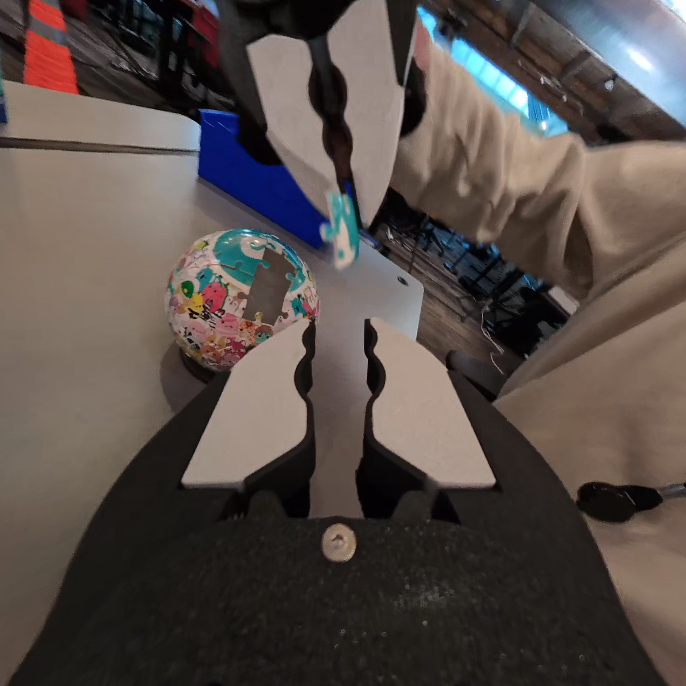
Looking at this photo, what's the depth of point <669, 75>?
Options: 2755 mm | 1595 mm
2755 mm
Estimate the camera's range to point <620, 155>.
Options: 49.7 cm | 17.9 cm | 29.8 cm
29.8 cm
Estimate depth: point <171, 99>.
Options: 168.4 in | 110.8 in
110.8 in
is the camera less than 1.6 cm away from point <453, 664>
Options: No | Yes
No
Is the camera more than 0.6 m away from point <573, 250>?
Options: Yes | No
No
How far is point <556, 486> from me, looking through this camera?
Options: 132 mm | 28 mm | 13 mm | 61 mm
61 mm
